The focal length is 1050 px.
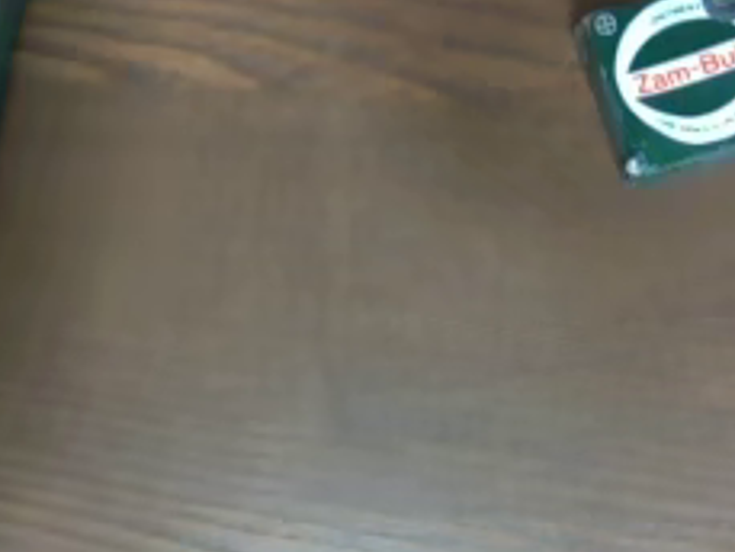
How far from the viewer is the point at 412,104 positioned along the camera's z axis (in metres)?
0.40

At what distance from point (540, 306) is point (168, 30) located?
0.597ft

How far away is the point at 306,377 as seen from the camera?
1.290 ft

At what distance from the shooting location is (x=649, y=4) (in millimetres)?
374

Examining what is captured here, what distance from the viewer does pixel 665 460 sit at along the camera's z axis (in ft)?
1.24

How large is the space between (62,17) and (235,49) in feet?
0.24

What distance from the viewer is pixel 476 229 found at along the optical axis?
0.40 meters

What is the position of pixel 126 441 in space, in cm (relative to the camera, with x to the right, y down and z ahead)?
(-9.1, 6.3, 39.6)

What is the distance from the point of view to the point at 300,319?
1.300 feet

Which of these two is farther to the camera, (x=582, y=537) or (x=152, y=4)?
(x=152, y=4)

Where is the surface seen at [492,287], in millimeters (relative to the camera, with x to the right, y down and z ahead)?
(47, 4, 391)

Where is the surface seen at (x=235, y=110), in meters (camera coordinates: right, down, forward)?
(-0.051, -0.064, 0.409)

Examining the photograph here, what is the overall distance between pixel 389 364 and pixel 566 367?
66 mm

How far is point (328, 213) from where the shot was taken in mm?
401

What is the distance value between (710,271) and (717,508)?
0.09 metres

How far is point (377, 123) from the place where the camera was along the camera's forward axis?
40.3 centimetres

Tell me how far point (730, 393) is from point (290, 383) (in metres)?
0.16

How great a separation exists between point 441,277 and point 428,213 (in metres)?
0.03

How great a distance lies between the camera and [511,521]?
1.246ft

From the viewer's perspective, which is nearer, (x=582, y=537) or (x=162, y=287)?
(x=582, y=537)

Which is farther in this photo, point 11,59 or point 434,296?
point 11,59
